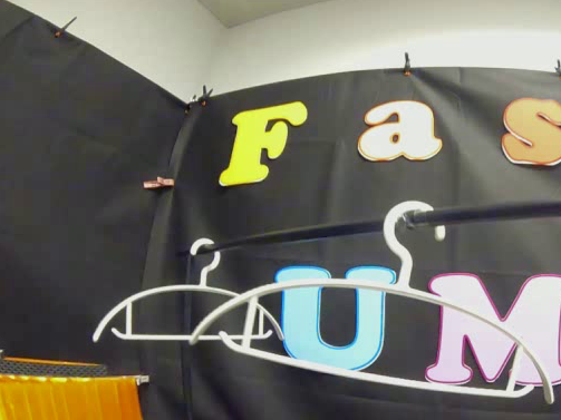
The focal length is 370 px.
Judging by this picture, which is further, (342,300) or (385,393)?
(342,300)

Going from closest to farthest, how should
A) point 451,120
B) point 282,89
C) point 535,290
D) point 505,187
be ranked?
1. point 535,290
2. point 505,187
3. point 451,120
4. point 282,89

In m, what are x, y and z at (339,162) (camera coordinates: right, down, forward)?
(0.154, -0.150, 0.957)

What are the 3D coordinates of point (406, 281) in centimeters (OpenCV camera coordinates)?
(11.7, 7.5, 31.0)

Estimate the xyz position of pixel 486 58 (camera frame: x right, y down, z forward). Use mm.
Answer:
(641, -645, 994)

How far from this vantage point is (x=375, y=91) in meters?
1.005

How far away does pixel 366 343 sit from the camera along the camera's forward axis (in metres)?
0.720

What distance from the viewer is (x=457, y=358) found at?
0.618m

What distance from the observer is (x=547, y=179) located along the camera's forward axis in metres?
0.703

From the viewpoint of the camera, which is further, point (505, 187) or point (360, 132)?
point (360, 132)

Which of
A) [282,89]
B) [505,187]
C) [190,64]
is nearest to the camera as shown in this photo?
[505,187]

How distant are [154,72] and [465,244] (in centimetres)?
152.6

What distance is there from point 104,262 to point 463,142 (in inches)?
42.15

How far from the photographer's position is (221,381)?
0.848 metres

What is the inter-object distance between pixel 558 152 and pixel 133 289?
1.273 meters

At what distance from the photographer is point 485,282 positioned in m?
0.678

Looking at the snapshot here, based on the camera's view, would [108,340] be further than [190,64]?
No

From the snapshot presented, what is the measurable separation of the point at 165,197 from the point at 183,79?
32.87 inches

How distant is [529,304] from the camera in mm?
607

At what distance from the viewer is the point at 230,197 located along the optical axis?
1.073m

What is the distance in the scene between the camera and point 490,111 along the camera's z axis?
831 mm

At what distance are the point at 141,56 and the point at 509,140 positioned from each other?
5.102ft

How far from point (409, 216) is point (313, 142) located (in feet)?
2.406
